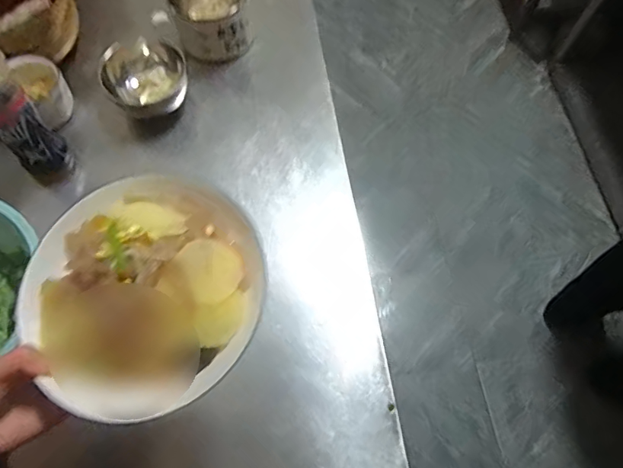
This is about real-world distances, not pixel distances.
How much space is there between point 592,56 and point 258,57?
141.8 centimetres

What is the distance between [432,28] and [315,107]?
1406mm

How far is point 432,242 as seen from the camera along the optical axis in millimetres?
1556

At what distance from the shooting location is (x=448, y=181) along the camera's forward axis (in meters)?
1.663

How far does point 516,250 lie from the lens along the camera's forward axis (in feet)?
5.061

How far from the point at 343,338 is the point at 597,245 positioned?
48.32 inches

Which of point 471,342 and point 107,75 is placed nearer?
point 107,75

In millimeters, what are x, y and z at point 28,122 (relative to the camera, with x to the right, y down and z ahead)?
(-368, -145, 624)

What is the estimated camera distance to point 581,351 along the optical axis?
1429mm

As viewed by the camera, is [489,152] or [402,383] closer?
[402,383]

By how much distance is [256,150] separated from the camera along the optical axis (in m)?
0.751

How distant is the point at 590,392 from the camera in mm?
1369

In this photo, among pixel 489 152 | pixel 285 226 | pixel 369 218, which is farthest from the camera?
pixel 489 152

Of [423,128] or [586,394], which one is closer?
[586,394]

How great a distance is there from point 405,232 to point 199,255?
1.247 metres

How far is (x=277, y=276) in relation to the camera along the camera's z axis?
0.671 metres

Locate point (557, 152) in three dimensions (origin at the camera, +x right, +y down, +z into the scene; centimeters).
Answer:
(88.1, -29.3, 171.4)

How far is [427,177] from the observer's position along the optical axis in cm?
165.7

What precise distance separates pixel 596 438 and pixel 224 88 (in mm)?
1328

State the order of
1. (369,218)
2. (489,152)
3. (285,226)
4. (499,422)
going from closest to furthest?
(285,226)
(499,422)
(369,218)
(489,152)

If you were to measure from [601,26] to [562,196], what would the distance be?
60.3 cm

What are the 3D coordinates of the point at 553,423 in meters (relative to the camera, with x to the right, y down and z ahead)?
(0.665, 0.520, 1.318)

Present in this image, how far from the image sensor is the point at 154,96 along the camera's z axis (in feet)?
2.529
